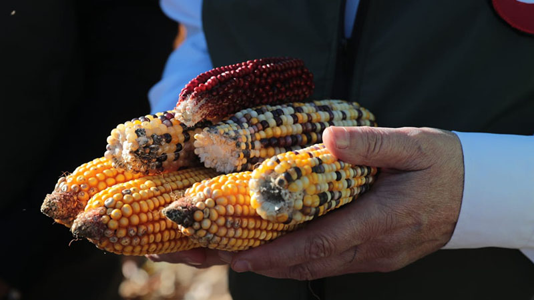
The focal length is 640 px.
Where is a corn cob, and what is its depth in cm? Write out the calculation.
Location: (274, 132)
Edges: (195, 152), (366, 109)
Apparent size = sqrt((366 - 195)^2 + (152 - 109)^2) = 176 px
Real size ≈ 12.6 cm
Depth = focal length * real size / apparent size = 640 * 12.6 / 176 = 45.8 cm
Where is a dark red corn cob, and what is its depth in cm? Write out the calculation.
Location: (243, 88)
Edges: (176, 105), (310, 72)
Apparent size = sqrt((310 - 176)^2 + (105 - 72)^2) = 138 px
Real size ≈ 9.9 cm
Depth = focal length * real size / apparent size = 640 * 9.9 / 138 = 45.9 cm
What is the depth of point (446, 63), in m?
0.503
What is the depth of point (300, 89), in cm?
49.6
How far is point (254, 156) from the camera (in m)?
0.448
